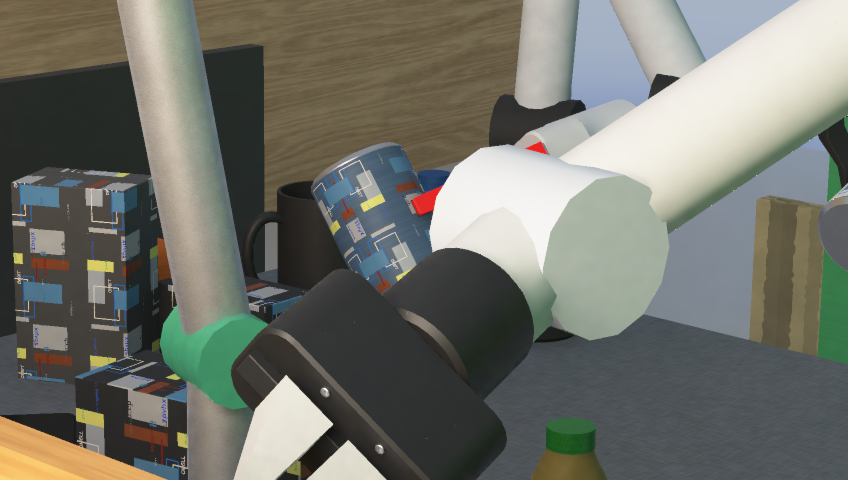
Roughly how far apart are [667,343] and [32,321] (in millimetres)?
544

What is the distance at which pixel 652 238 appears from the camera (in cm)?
102.7

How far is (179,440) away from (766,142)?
1.833ft

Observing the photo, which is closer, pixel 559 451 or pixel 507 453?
pixel 559 451

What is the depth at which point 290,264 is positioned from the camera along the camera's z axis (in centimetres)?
184.1

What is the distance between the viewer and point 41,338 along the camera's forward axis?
1671 mm

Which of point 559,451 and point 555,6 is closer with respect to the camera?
point 559,451

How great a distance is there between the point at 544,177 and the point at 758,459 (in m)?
0.574

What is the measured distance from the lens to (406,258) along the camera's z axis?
57.49 inches

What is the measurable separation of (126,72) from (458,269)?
3.795ft

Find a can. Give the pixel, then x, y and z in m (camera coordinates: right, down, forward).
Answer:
(375, 213), at (-0.034, -0.019, 1.467)

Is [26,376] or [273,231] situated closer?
[26,376]

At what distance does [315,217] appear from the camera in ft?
5.970

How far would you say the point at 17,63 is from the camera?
4.682 meters

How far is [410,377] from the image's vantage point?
916 mm

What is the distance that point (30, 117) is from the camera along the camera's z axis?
198.4cm

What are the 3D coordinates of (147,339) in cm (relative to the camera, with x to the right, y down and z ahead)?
(-22.5, 8.1, 168.7)

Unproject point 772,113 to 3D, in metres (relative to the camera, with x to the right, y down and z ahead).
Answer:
(0.173, -0.063, 1.028)
